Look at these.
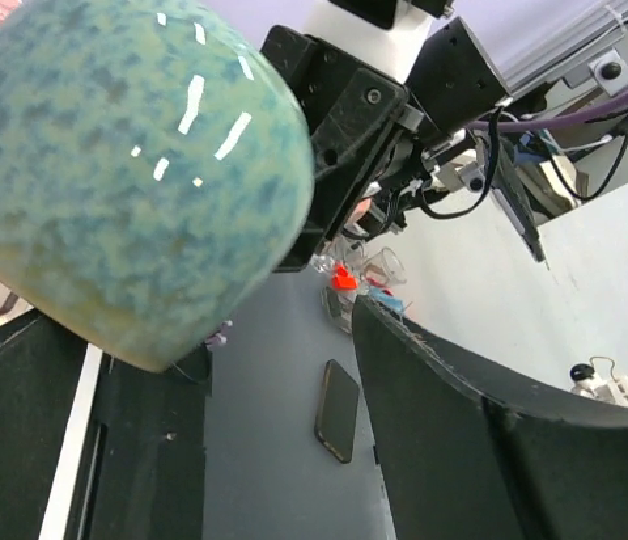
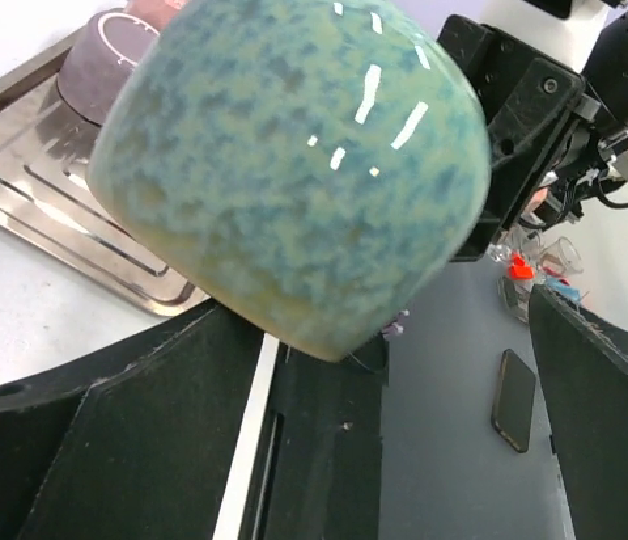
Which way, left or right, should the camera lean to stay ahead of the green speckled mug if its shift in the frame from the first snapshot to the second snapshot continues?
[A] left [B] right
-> [B]
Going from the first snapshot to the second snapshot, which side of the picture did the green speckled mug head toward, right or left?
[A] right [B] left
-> [A]
